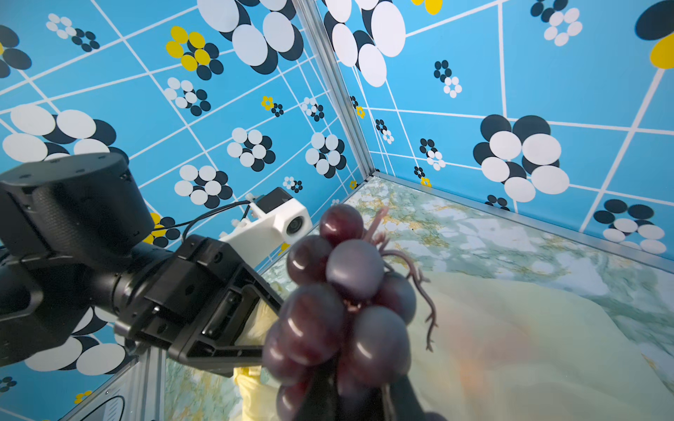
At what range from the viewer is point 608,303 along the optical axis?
317mm

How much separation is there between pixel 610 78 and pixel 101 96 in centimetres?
80.7

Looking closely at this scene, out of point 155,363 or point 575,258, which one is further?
point 155,363

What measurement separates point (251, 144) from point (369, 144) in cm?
35.9

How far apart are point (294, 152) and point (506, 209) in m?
0.557

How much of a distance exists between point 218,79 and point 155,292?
1.770 feet

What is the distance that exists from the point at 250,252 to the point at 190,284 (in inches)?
2.37

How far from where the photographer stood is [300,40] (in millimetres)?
612

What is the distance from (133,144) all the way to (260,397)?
1.858 ft

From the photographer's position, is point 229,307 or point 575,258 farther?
point 575,258

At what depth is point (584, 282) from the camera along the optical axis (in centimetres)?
34.5

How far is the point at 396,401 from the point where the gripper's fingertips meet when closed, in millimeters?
37

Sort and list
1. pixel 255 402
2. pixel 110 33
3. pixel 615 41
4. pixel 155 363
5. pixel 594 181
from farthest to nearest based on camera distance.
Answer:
pixel 155 363
pixel 110 33
pixel 594 181
pixel 615 41
pixel 255 402

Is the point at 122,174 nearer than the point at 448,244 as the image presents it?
Yes

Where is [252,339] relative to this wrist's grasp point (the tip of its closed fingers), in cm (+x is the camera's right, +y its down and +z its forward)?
(-7.0, 3.7, 6.9)

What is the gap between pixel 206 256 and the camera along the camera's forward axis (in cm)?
15.8

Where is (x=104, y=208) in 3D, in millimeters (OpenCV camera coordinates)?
(-174, 2, 162)

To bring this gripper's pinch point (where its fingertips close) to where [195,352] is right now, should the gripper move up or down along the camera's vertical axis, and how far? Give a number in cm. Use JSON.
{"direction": "down", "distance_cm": 3.7}

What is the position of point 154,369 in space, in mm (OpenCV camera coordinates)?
(-457, 350, 533)

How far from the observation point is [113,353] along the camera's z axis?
555 mm

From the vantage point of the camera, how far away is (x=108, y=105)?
17.60 inches

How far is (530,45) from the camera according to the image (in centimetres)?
33.2

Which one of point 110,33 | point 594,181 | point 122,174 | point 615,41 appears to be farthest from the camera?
point 110,33

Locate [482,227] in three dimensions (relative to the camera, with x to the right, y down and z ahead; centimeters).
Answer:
(25.7, 4.4, 47.9)

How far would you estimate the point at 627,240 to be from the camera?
14.75 inches

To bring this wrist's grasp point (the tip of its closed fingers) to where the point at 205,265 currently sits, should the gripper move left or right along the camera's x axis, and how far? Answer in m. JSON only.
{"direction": "left", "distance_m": 0.099}

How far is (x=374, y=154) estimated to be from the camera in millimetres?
782
